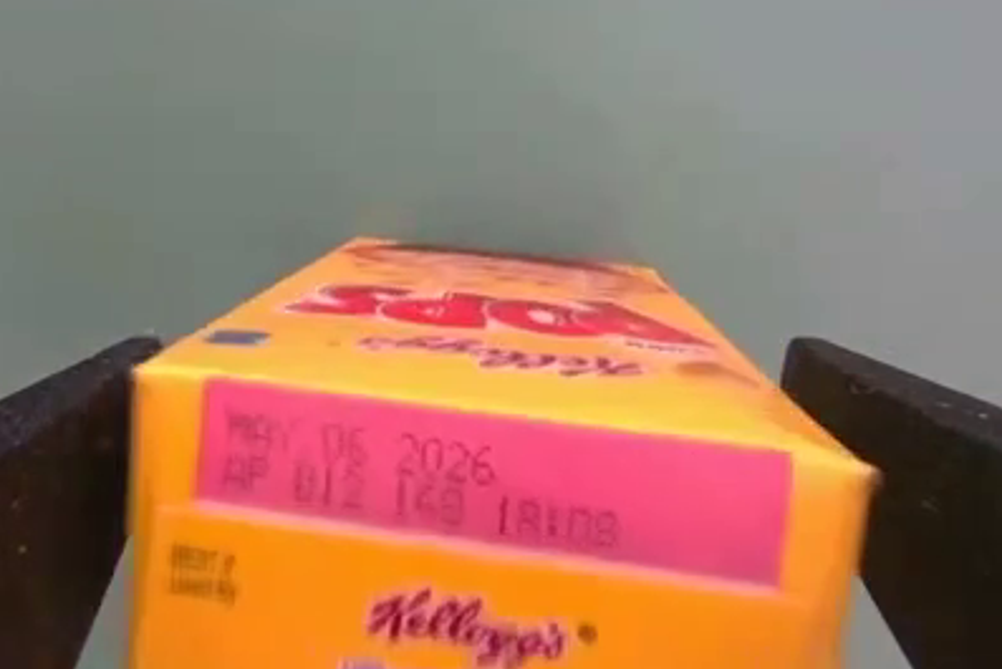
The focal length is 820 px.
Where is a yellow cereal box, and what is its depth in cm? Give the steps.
Position in the image: (483, 475)
Endpoints: (135, 458), (851, 458)
Size in the image = 851 - 135 = 716 px
Physical size ≈ 6.4 cm
Distance = focal length · physical size / size in the image = 820 · 6.4 / 716 = 7.3 cm
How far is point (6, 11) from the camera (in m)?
0.20
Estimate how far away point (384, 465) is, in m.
0.07
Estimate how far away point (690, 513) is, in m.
0.07
